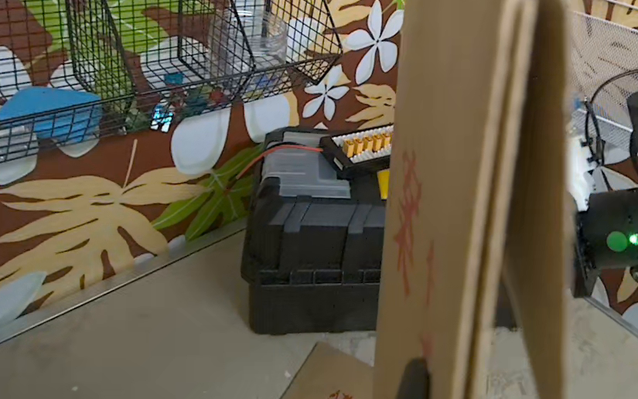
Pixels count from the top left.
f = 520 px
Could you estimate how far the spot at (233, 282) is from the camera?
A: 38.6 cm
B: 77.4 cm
B: 77.4 cm
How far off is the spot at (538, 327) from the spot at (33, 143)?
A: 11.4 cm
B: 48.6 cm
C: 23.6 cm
B: 48.6 cm
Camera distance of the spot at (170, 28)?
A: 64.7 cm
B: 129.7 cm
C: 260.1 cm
A: 64.7 cm
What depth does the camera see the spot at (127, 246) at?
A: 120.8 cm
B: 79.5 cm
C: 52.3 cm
B: 79.5 cm
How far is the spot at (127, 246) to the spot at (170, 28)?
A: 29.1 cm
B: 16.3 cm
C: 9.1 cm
A: 29.1 cm
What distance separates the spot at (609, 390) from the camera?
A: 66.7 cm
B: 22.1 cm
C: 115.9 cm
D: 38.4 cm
A: 66.7 cm
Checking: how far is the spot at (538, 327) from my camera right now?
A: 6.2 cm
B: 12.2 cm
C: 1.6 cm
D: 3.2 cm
A: 6.2 cm
